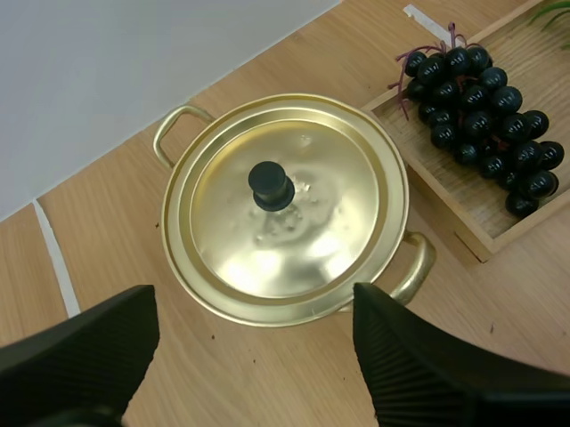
(1) Please determine whether the spot at (204, 83) is closer to the camera than the spot at (395, 211). Return a boolean.
Solution: False
(2) Which of the spot at (138, 257) and the spot at (338, 179) is at the front, depth-wise?
Solution: spot at (338, 179)
(3) between the spot at (178, 357) and the spot at (424, 23) which is further from camera
Solution: spot at (424, 23)
(4) Please tell me the depth of the spot at (265, 370) as seen from the camera. Report lengths in cm. Digits only.
Solution: 26.7
(5) how far apart the spot at (338, 179) and the spot at (265, 370)
Report lengths in cm. Digits only.
Solution: 15.7
